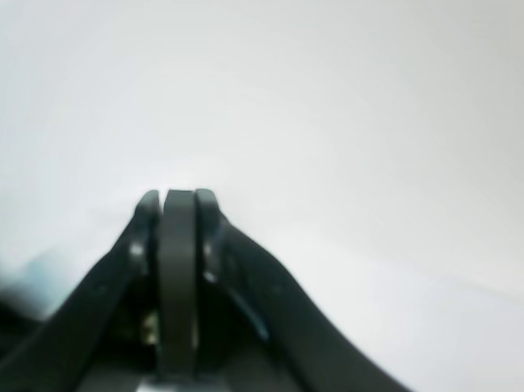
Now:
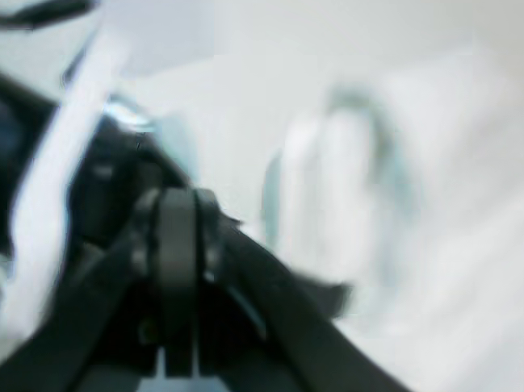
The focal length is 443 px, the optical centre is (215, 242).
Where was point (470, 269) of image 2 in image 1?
[298, 258]
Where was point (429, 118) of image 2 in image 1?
[238, 154]
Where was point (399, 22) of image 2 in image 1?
[200, 96]
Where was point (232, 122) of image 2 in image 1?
[103, 208]
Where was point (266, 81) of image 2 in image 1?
[121, 170]
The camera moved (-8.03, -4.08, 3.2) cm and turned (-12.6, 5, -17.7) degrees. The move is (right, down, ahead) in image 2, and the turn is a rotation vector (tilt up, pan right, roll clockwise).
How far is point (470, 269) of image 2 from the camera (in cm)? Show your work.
In image 1: (298, 258)
Lens distortion: small
Corrected for the turn = (298, 258) rotated by (12.6, -5, 17.7) degrees = (266, 180)
Disparity in x = 266 - 470 = -204 px
Pixels from centre = 266 - 215 = 51 px
Depth = (focal length * move right - pixels from centre * move ahead) / disparity = (443 * (-8.03) - 51 * 3.2) / (-204) = (-3557.29 - 163.2) / (-204) = -3720.49 / (-204) = 18.2 cm
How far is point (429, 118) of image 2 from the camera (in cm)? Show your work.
In image 1: (238, 154)
Lens distortion: small
Corrected for the turn = (238, 154) rotated by (12.6, -5, 17.7) degrees = (243, 55)
Disparity in x = 243 - 429 = -186 px
Pixels from centre = 243 - 215 = 28 px
Depth = (focal length * move right - pixels from centre * move ahead) / disparity = (443 * (-8.03) - 28 * 3.2) / (-186) = (-3557.29 - 89.6) / (-186) = -3646.89 / (-186) = 19.6 cm
